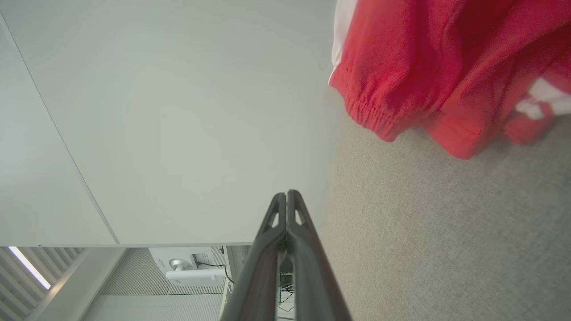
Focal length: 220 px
The camera is separated from the spot at (411,53) by 108mm.
The distance from the spot at (366,69) to the garment at (428,67) is 32mm.
The picture puts the spot at (473,220) at a depth of 143mm.
The distance of the spot at (472,82) from the spot at (473,220) is about 93mm.
Taking depth into account, the spot at (365,105) and the spot at (376,26) are 45mm apart.
The garment at (428,67) sits 114mm from the camera.
Looking at the spot at (469,298) and the spot at (376,26), what sits nearer the lens is the spot at (376,26).
Of the spot at (472,82) and the spot at (365,105), the camera is closer to the spot at (472,82).
